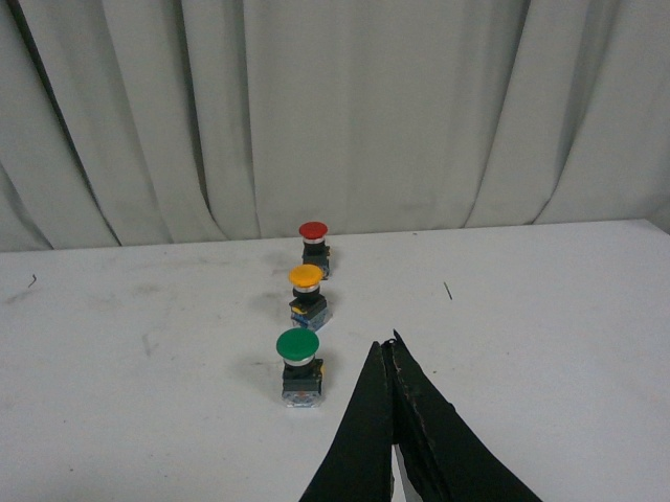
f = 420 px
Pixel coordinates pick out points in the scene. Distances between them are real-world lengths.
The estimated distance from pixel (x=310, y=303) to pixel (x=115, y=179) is 34.8 centimeters.
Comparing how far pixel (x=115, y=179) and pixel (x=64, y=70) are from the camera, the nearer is pixel (x=64, y=70).
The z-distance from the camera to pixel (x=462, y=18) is 49.8 centimeters.
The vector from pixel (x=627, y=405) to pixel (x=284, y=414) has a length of 32.8 centimeters.
